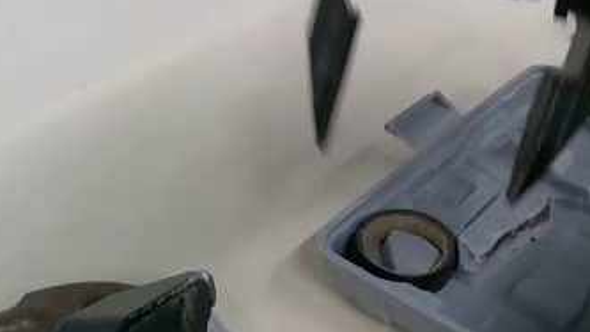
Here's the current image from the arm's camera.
Q: Check whether the width of the black tape roll is under 1.1 inches.
A: No.
Q: From this vantage point, how far off is the black tape roll (inches)?
A: 10.5
